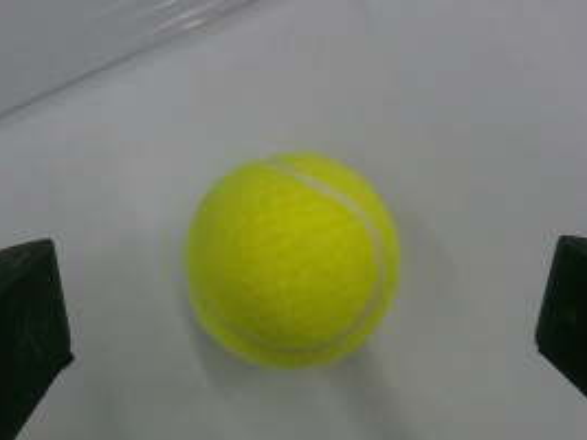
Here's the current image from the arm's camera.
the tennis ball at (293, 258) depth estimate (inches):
4.9
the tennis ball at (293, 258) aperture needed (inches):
2.4
